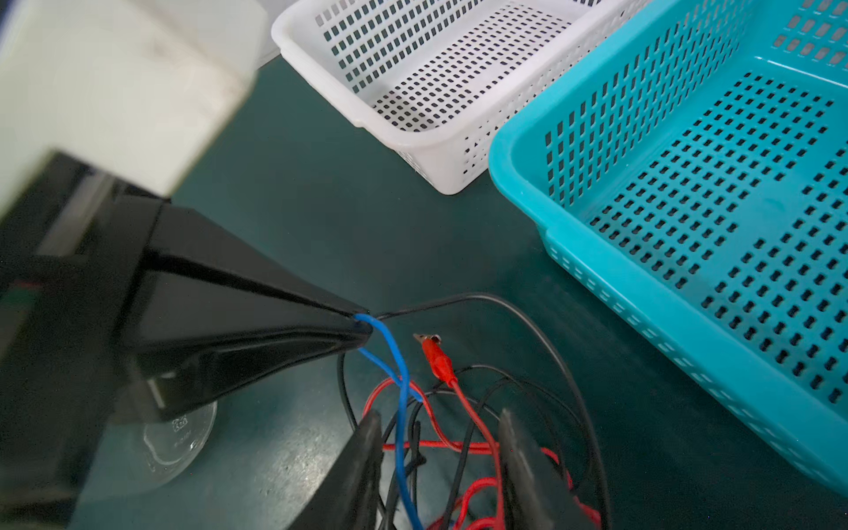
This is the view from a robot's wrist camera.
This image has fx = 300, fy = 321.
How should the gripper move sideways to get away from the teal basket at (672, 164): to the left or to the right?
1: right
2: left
2: left
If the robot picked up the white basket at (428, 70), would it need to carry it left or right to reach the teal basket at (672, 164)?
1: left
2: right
2: right
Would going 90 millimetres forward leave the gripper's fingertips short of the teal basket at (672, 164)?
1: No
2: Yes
2: Yes
